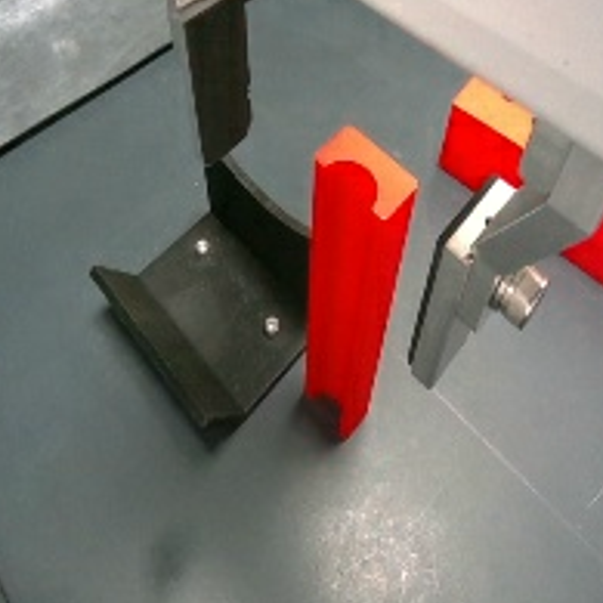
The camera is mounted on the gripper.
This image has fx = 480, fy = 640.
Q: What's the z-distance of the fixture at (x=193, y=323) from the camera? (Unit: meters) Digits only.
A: 0.33
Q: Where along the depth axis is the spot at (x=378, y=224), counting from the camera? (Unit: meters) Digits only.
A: 0.19
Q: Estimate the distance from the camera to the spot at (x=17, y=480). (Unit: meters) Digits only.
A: 0.29
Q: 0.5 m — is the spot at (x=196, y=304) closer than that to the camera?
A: yes
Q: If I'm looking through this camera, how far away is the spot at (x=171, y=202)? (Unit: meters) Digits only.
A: 0.40
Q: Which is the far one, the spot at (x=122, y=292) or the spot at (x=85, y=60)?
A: spot at (x=85, y=60)
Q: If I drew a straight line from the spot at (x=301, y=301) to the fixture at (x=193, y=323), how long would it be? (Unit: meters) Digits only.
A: 0.08
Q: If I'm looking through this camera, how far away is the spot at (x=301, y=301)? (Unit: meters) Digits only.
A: 0.34
